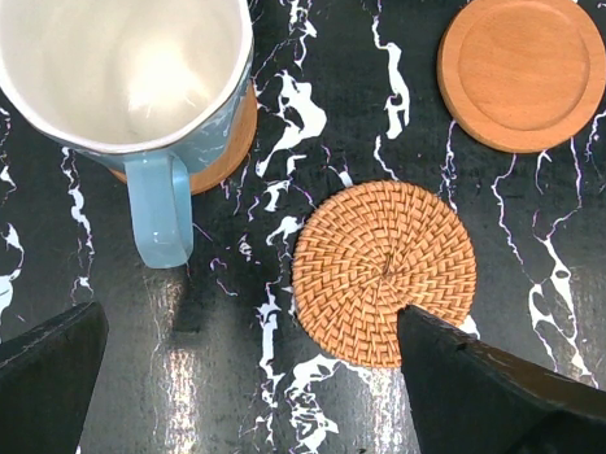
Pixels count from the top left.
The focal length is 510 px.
the on-screen vertical direction for getting the light blue cup to the brown coaster located at (383, 248) is down
In the image, the wooden coaster located at (521, 71) is, relative to the brown coaster located at (383, 248), on the right.
The side of the image the wooden coaster located at (521, 71) must move toward to reach the light blue cup is the left.
